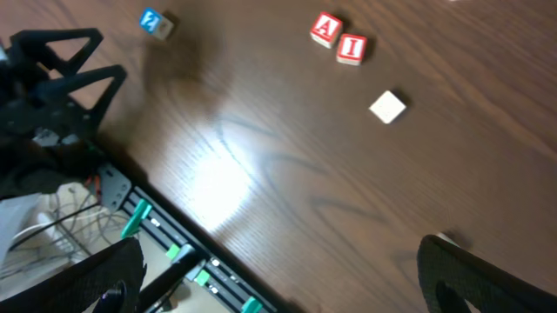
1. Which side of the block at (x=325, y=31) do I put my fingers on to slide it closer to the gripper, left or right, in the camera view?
right
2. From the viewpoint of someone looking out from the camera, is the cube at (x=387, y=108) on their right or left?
right
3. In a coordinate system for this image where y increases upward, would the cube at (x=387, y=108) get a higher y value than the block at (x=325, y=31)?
no
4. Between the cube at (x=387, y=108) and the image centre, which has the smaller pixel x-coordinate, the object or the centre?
the centre
